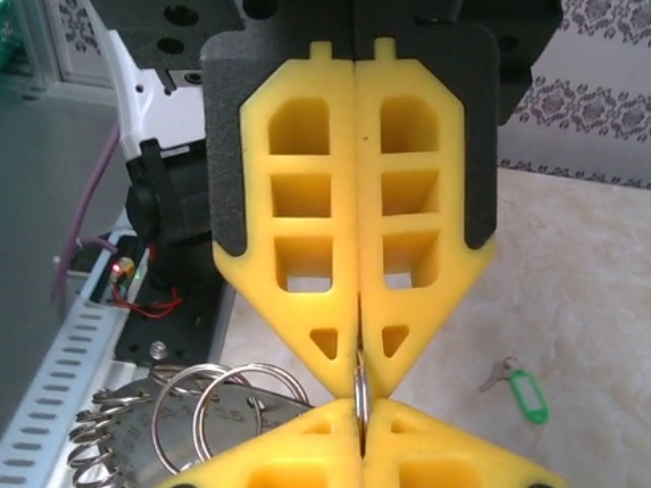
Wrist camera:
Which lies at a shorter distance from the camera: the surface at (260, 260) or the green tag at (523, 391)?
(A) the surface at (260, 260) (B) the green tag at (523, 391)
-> A
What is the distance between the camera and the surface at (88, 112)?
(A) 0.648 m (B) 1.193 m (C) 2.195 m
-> A
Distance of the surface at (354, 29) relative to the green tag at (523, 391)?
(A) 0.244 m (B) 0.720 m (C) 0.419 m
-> C
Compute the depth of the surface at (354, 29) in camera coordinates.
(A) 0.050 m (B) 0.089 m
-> B
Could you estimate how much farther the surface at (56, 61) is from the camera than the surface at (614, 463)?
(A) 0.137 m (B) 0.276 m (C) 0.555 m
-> B
